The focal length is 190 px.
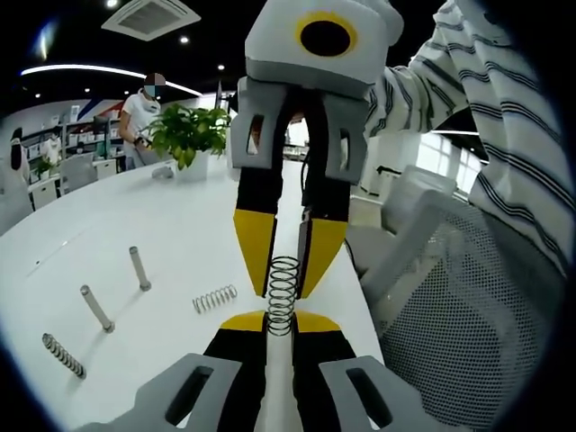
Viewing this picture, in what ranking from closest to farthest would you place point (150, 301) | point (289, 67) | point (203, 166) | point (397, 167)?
1. point (289, 67)
2. point (150, 301)
3. point (203, 166)
4. point (397, 167)

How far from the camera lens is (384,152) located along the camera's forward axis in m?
3.764

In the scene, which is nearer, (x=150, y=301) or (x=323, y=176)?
(x=323, y=176)

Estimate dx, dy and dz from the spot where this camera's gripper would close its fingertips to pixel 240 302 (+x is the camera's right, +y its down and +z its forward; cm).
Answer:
(-5.2, 3.0, 8.4)

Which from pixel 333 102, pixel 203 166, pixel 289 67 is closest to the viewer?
pixel 289 67

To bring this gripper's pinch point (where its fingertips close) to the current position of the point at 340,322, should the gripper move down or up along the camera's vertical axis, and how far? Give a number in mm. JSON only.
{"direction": "down", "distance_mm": 51}

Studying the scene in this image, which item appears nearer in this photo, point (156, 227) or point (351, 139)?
point (351, 139)

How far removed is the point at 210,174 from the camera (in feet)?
2.834

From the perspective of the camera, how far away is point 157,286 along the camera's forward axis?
194 mm

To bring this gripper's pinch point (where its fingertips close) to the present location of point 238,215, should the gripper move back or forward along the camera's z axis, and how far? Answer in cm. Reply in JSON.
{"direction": "back", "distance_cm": 2.2}

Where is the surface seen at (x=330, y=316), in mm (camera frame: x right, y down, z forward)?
(53, 104, 194)

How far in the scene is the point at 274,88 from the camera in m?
0.094

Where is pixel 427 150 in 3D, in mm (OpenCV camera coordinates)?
(3542, -1825, 3456)

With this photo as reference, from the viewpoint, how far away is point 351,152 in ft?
0.331

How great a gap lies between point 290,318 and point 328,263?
4.6cm

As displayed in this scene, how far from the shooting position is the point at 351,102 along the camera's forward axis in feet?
0.325

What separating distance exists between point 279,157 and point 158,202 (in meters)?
0.507

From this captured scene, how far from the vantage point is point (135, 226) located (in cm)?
31.8

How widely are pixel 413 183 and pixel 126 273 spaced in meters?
1.341

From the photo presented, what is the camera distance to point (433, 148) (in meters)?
3.401

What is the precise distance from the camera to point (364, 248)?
3.014ft

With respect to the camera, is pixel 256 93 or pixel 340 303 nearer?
pixel 256 93

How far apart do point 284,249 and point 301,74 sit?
0.266 meters

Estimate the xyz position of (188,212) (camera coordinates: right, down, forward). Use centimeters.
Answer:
(-22.4, -2.8, 41.1)

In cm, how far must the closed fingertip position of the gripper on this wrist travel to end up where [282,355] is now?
6.8

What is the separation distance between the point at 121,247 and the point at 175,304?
187mm

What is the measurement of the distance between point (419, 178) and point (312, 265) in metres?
1.242
